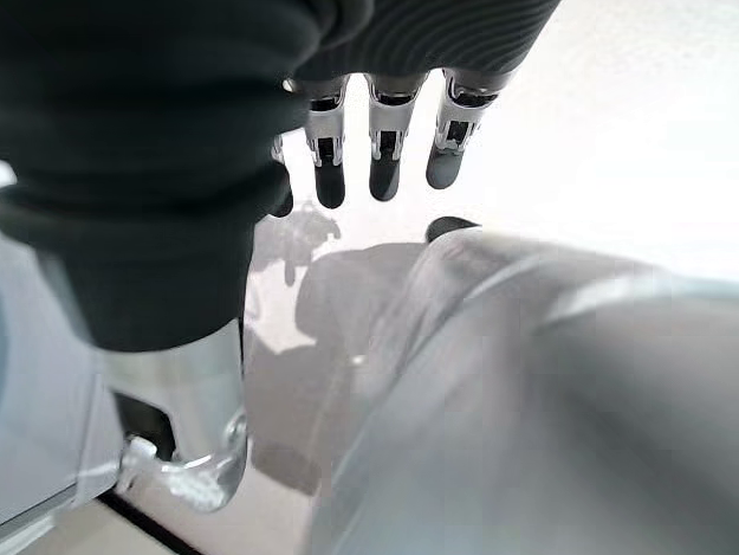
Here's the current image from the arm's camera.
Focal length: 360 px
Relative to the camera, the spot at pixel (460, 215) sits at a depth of 57.8 cm.
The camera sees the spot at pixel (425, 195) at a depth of 59.6 cm.
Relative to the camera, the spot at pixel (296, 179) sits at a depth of 66.6 cm.
